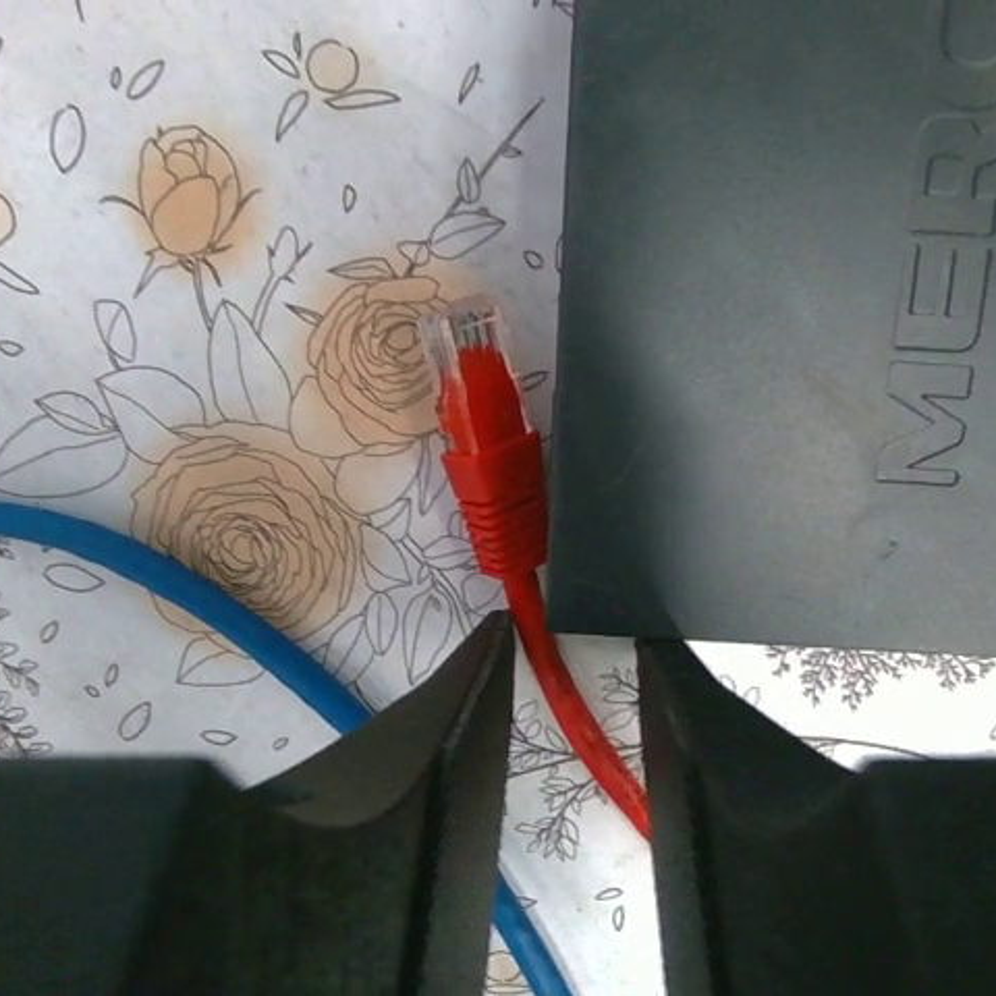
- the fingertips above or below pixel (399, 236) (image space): below
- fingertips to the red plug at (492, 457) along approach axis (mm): 10
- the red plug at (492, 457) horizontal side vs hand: left
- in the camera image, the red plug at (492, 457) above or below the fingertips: above
